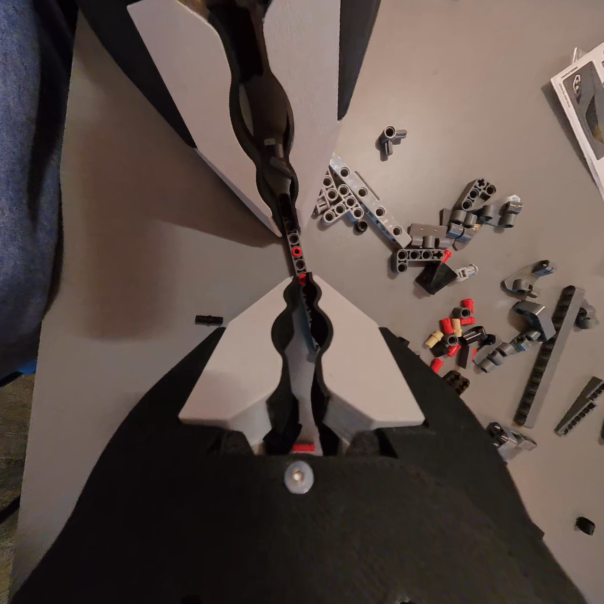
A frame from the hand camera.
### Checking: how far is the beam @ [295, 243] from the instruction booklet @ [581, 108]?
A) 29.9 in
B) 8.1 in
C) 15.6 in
B

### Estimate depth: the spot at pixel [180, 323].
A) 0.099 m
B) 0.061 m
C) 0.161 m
C

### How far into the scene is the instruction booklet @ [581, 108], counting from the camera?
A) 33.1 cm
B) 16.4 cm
B

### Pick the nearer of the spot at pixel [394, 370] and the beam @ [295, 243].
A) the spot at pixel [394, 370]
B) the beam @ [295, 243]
A

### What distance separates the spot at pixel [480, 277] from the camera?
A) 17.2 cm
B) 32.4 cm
A

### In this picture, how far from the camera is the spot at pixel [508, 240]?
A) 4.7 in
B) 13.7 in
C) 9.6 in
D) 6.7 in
D

